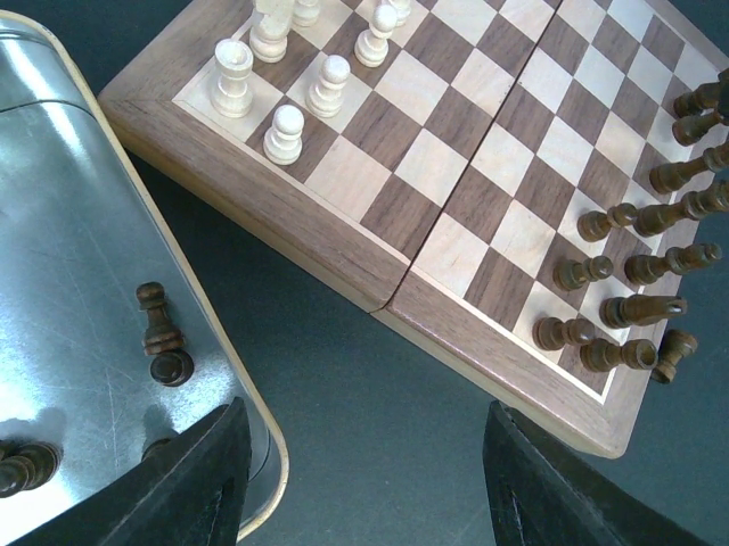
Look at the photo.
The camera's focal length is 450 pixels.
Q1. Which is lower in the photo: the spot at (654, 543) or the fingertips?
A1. In the photo, the spot at (654, 543) appears lower than the fingertips.

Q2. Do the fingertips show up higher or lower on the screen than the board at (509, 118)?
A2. The fingertips are lower in the image.

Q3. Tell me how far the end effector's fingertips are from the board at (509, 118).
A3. 7.7 in away.

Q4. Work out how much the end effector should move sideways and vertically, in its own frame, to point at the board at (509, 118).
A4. Aligning the claw with the board at (509, 118) in the gripper's frame takes 2.8 in to the right and 1.8 in up.

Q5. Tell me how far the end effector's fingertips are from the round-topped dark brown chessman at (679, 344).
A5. 9.4 in away.

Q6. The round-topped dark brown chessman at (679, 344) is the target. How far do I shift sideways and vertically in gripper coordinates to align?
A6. It's 7.0 in to the right and 2.9 in down.

